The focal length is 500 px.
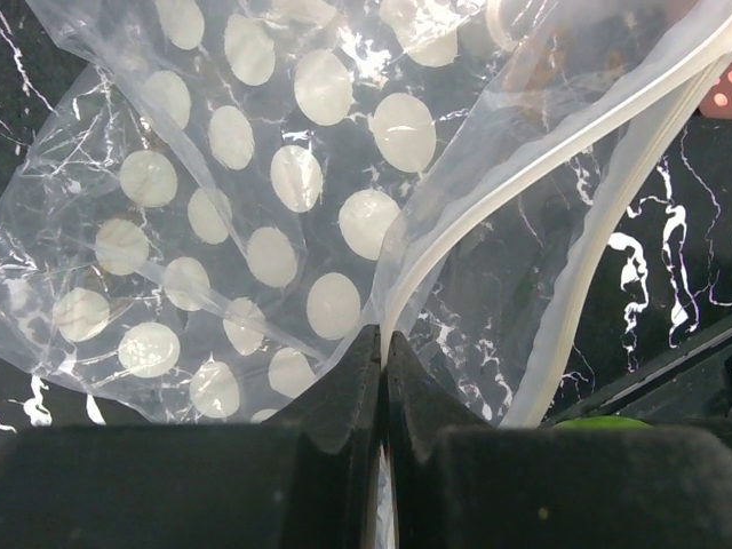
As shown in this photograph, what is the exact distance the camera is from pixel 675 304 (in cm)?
35.6

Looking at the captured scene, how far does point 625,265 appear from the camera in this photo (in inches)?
13.29

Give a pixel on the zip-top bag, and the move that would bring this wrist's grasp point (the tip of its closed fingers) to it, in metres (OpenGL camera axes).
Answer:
(246, 217), offset (-0.071, 0.051, -0.131)

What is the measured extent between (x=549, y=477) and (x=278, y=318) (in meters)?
0.274

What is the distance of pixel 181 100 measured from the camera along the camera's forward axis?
0.258 meters

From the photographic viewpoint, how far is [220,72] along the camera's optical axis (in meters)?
0.258

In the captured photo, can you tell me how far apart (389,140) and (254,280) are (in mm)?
111

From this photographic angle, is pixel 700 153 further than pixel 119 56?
Yes

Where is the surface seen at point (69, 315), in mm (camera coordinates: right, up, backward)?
(-160, -22, -273)

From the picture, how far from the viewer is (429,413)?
0.082 m

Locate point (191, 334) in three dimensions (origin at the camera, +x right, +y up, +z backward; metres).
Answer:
(-0.101, -0.035, -0.293)

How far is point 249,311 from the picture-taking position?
294 millimetres

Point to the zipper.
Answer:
(601, 126)

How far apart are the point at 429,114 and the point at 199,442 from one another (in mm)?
269

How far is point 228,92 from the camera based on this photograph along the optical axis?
10.29 inches

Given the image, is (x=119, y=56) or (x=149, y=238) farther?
(x=149, y=238)

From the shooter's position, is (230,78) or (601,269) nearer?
(230,78)

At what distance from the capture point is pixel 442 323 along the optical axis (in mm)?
321

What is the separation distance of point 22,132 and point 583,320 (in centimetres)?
35.0
